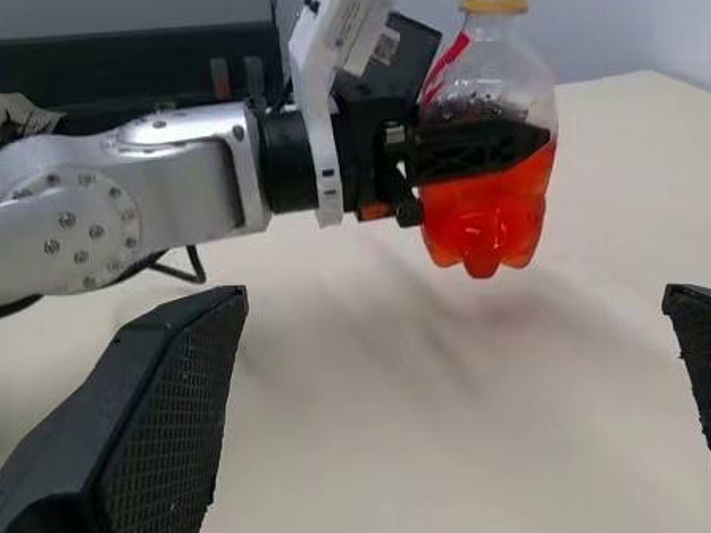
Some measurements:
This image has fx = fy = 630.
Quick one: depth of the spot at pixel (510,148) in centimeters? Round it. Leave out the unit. 30
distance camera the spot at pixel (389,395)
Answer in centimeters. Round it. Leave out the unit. 32
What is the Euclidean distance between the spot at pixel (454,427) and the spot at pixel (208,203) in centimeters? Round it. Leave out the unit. 15
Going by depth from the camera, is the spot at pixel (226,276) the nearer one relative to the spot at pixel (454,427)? No.
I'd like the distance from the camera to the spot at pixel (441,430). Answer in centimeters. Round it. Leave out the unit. 29
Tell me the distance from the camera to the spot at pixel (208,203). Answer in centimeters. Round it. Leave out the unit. 28
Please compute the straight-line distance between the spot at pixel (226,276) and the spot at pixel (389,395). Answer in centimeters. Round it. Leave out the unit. 15
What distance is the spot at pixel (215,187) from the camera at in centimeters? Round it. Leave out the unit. 28
